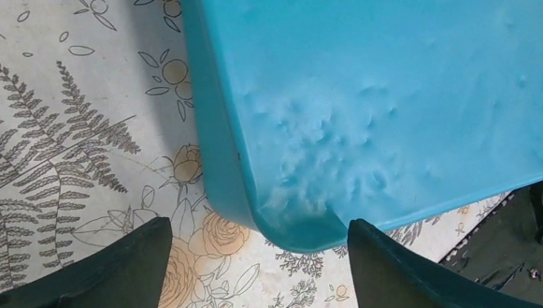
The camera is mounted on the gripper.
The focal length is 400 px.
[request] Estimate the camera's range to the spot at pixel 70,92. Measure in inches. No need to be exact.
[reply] 7 inches
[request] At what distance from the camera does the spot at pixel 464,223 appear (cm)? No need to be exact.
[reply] 31 centimetres
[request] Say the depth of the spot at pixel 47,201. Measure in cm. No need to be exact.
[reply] 16 centimetres
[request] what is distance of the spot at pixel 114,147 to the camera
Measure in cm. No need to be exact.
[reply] 18 centimetres
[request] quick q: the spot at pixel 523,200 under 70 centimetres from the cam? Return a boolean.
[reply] True
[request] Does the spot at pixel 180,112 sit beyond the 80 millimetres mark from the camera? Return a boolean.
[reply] True
